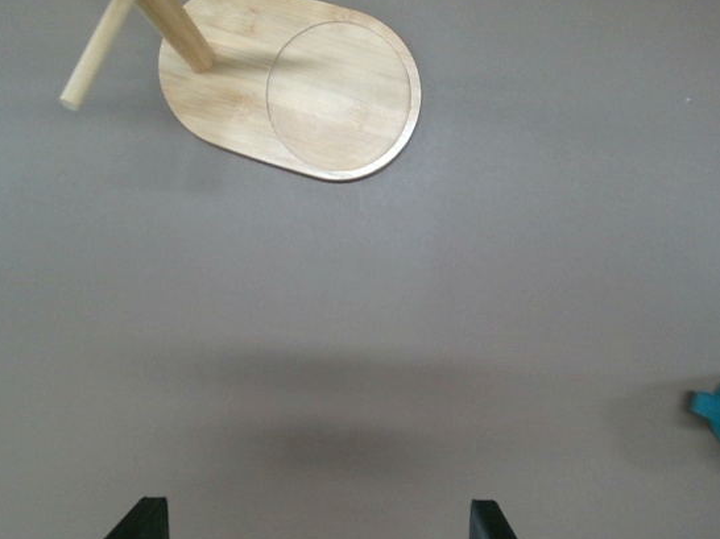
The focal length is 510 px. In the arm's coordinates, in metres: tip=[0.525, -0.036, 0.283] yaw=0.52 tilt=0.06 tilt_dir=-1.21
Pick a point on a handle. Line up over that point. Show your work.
Handle: at (114, 17)
Where the gripper would land: (345, 338)
Error right in the image ≈ -0.121 m
Error up in the image ≈ 0.212 m
Image right, in the arm's axes = (cos(yaw), sin(yaw)) = (cos(0.52), sin(0.52)) = (0.868, 0.497)
Image up, in the arm's axes = (-sin(yaw), cos(yaw)) = (-0.497, 0.868)
Move = error right × image right + error up × image up = -0.121 × (0.868, 0.497) + 0.212 × (-0.497, 0.868) = (-0.210, 0.124) m
Goal = tip + move = (0.525, -0.036) + (-0.210, 0.124) = (0.315, 0.088) m
Length of the move = √((-0.210)² + 0.124²) = 0.244 m
Lined up before moving (within 0.02 m)? 0.244 ≥ 0.02, so no
